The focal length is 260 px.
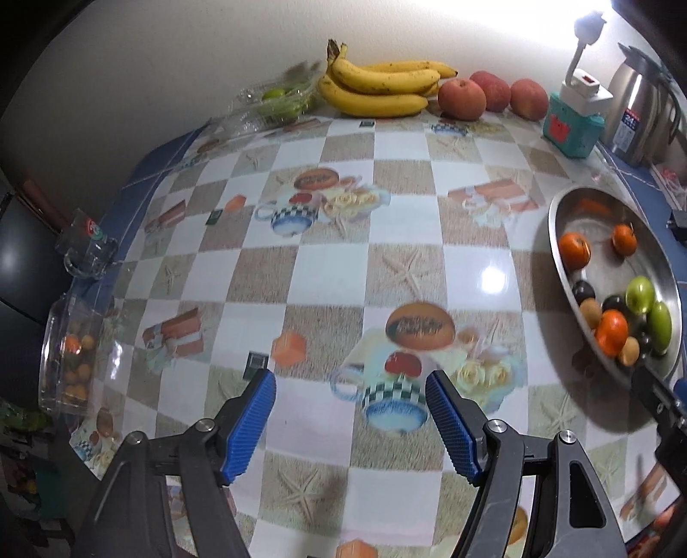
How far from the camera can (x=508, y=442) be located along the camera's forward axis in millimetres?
61

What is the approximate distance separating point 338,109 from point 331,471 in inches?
17.46

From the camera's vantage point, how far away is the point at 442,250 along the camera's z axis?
0.218m

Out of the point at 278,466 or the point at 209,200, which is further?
the point at 209,200

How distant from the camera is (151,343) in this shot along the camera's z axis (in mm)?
233

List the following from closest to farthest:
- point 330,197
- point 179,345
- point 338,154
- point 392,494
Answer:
1. point 392,494
2. point 179,345
3. point 330,197
4. point 338,154

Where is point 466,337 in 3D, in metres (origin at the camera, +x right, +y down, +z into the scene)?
(0.090, 0.027, 0.187)

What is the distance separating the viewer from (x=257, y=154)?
0.325 meters

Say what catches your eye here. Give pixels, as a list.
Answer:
- glass mug [84,253]

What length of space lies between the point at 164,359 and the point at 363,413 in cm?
20.8

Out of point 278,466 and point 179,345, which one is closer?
point 278,466

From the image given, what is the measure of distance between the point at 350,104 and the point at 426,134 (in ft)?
0.402

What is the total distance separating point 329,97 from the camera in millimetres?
311

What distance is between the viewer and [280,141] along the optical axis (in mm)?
328

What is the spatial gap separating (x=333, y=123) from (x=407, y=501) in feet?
1.481

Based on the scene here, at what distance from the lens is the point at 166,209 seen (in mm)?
324

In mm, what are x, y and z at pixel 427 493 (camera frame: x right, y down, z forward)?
(56, 135, 145)

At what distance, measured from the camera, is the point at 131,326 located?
0.249 m
